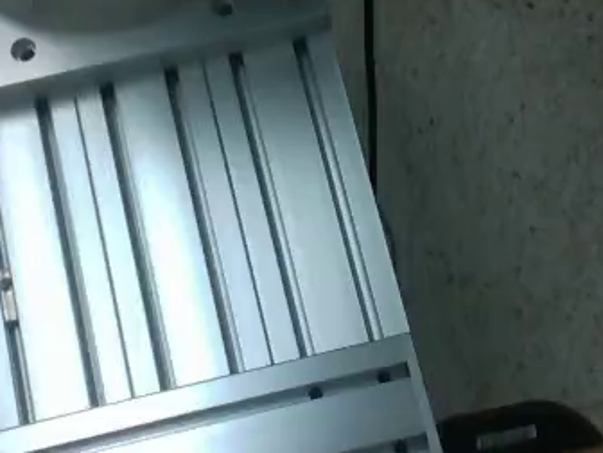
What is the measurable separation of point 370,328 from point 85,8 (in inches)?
7.05

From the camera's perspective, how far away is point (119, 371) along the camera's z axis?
0.459 meters

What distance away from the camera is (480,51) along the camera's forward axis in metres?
1.339

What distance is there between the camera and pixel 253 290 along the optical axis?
1.536 feet

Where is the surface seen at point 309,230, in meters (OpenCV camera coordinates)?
(0.003, 0.002, 0.472)

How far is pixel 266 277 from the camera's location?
469mm

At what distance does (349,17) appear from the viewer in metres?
1.344

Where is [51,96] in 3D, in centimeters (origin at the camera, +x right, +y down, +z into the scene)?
(-11.1, -5.8, 48.4)

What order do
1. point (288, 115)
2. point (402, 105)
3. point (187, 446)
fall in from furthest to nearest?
point (402, 105)
point (288, 115)
point (187, 446)

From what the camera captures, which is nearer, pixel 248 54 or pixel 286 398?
pixel 286 398

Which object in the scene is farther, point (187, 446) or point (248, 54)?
point (248, 54)

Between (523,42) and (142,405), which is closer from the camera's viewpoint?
(142,405)

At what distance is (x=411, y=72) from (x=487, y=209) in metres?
0.192

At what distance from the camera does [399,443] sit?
0.454 meters

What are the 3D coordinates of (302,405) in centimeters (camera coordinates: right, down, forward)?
(0.0, 7.4, 45.2)

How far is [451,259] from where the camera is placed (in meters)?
1.275

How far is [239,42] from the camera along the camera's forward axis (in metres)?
0.480

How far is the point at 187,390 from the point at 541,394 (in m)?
0.857

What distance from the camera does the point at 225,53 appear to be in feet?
1.595

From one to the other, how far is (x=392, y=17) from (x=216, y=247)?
93.1 centimetres

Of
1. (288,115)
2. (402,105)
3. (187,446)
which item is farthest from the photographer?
(402,105)

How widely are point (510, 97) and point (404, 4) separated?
0.175m

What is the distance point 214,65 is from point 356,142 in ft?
0.239
